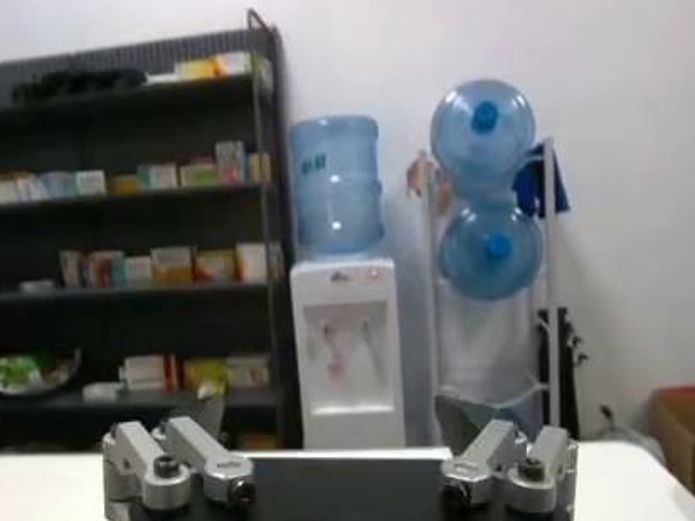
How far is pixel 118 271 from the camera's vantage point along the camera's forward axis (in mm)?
1906

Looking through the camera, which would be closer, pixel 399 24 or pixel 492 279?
pixel 492 279

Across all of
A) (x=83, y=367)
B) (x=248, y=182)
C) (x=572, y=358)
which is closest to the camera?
(x=248, y=182)

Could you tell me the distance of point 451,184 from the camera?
1616 millimetres

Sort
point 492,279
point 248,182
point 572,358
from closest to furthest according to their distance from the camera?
1. point 492,279
2. point 248,182
3. point 572,358

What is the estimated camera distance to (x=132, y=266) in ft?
6.19

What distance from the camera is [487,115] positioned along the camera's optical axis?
4.533 feet

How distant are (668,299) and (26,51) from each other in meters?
2.42

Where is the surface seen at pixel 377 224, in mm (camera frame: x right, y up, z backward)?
(86, 106, -1663)

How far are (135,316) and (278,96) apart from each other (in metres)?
0.95

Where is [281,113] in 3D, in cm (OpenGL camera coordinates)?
(-23.2, 50.8, -191.0)

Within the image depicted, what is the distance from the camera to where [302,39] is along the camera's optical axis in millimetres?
1876

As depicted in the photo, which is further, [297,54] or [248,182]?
[297,54]

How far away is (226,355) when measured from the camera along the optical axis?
1.99 m

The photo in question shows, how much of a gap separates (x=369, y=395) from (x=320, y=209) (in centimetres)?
56.8

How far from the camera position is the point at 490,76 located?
1.85 m

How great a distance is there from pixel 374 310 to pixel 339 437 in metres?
0.40

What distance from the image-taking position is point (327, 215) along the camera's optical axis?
64.00 inches

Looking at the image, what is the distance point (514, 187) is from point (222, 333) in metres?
1.10

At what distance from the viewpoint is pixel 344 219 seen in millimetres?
1623

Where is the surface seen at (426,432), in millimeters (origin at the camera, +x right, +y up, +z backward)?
(283, -628, -2013)

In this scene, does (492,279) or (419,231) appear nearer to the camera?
(492,279)

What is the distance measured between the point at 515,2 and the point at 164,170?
4.107 feet
